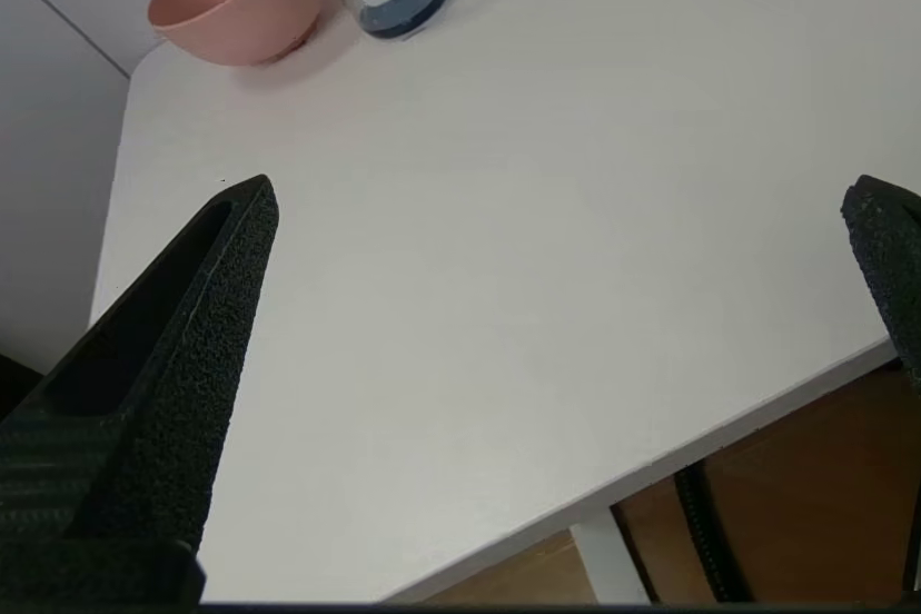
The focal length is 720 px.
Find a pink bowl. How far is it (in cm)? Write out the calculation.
Pixel: (239, 27)
Edge pixels: (150, 2), (320, 4)
Size in the image = √((320 − 150)² + (4 − 2)²) = 170 px
Real size ≈ 13.5 cm
Depth = focal length × real size ÷ size in the image = 720 × 13.5 ÷ 170 = 57.2 cm
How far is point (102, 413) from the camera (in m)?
0.075
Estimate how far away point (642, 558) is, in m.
0.950
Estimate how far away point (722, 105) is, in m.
0.355
